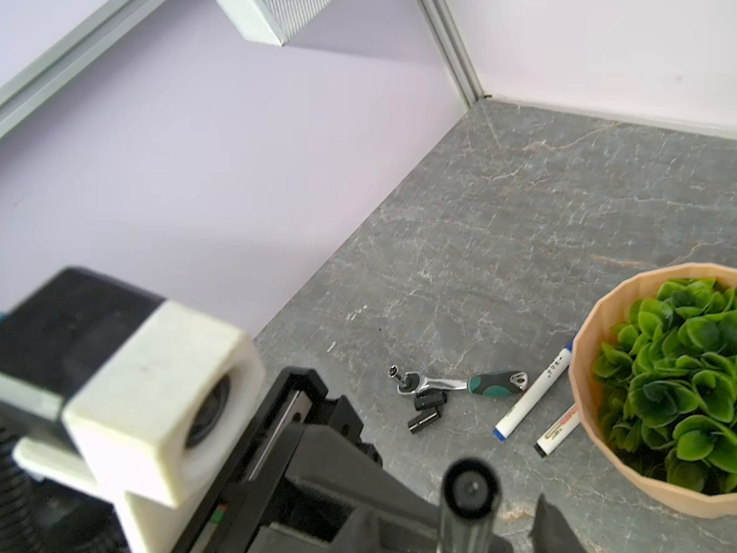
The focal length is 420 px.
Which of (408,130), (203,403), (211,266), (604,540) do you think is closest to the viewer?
(203,403)

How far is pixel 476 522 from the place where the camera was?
0.275ft

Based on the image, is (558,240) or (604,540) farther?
(558,240)

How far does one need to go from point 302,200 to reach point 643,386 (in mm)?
601

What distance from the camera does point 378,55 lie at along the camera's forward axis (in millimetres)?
706

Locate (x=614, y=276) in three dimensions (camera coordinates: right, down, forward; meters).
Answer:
(0.257, 0.000, 0.393)

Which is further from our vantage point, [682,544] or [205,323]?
[682,544]

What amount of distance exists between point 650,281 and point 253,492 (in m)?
0.259

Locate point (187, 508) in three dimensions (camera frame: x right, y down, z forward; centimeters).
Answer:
(-5.5, 6.8, 14.3)

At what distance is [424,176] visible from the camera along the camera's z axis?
2.346 ft

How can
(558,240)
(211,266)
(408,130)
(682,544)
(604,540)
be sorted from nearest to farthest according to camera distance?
(682,544), (604,540), (558,240), (211,266), (408,130)

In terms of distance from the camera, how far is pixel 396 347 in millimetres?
528

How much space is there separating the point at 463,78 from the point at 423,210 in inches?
10.98

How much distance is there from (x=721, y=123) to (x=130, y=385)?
58.4cm

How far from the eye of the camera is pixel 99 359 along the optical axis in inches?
3.88

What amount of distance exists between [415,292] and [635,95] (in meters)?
0.382

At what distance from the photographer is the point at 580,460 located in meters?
0.320

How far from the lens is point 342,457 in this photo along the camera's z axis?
15.0 centimetres

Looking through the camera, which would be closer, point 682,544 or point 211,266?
point 682,544

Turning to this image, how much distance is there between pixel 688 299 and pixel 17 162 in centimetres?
70.8

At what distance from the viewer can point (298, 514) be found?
0.503ft

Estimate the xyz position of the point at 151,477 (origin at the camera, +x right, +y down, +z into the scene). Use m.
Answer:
(-0.043, 0.039, 0.096)

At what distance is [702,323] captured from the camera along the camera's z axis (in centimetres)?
20.7
